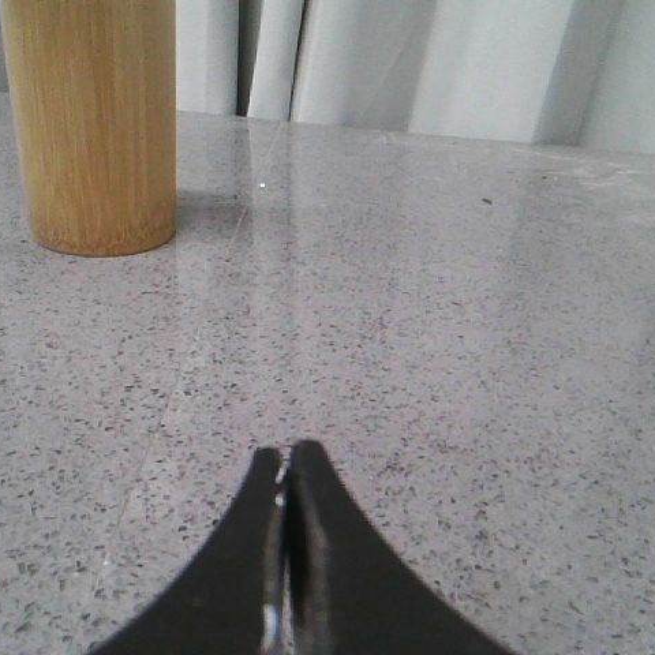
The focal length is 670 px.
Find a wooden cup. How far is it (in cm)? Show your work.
Location: (89, 62)
Edges: (16, 128), (173, 126)
Size in the image = √((173 − 16)² + (128 − 126)²) = 157 px
Actual size ≈ 7.4 cm
Depth = focal length × actual size / size in the image = 670 × 7.4 / 157 = 31.6 cm
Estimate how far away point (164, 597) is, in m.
0.071
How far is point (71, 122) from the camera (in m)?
0.302
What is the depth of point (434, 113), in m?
0.677
